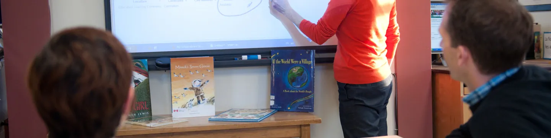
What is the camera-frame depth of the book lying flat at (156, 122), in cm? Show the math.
Edge pixels: (125, 121), (187, 121)
True size parallel to the image plane ≈ 32.9 cm
Size in the image = 187 - 125 = 62 px
Focal length ≈ 400 px
Distance from the camera = focal length · true size / size in the image = 400 · 32.9 / 62 = 212.3 cm
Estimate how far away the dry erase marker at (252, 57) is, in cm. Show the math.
Edge pixels: (241, 57), (261, 57)
True size parallel to the image plane ≈ 11.8 cm
Size in the image = 261 - 241 = 20 px
Distance from the camera = focal length · true size / size in the image = 400 · 11.8 / 20 = 236.0 cm
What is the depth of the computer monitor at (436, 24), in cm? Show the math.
Edge pixels: (438, 2), (438, 53)
True size parallel to the image plane ≈ 34.1 cm
Size in the image = 53 - 2 = 51 px
Distance from the camera = focal length · true size / size in the image = 400 · 34.1 / 51 = 267.5 cm
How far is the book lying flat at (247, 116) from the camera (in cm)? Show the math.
Edge pixels: (208, 120), (277, 110)
True size parallel to the image plane ≈ 37.8 cm
Size in the image = √((277 - 208)² + (120 - 110)²) = 70 px
Distance from the camera = focal length · true size / size in the image = 400 · 37.8 / 70 = 216.0 cm
